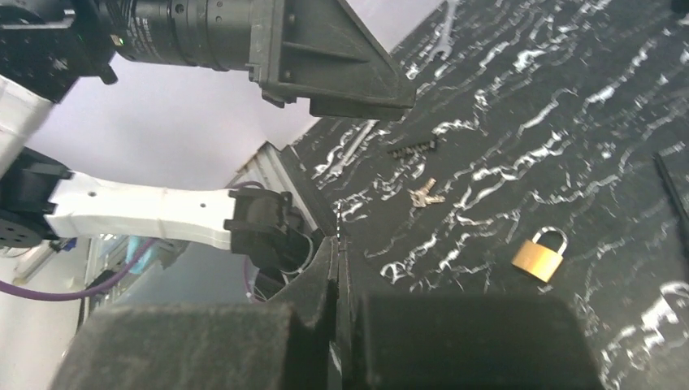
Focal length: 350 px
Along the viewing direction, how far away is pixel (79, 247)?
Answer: 106.2 centimeters from the camera.
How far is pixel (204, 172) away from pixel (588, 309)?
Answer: It's about 69.0 centimeters.
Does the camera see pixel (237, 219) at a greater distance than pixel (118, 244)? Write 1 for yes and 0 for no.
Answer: 0
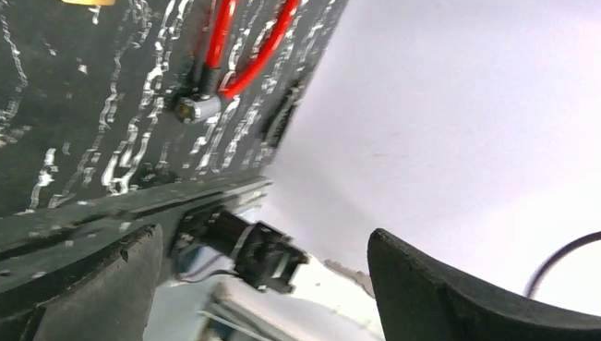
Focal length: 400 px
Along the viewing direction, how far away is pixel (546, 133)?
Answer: 75.6 centimeters from the camera.
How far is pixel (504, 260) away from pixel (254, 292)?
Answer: It's about 51.4 centimeters.
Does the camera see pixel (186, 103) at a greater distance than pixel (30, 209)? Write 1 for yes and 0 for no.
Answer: 1
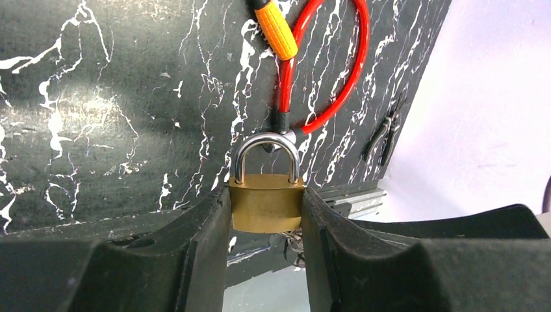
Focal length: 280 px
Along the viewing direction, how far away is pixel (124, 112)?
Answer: 23.8 centimeters from the camera.
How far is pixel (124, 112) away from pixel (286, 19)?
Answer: It's about 20.3 centimeters.
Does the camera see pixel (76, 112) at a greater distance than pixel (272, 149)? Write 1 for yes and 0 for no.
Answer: 0
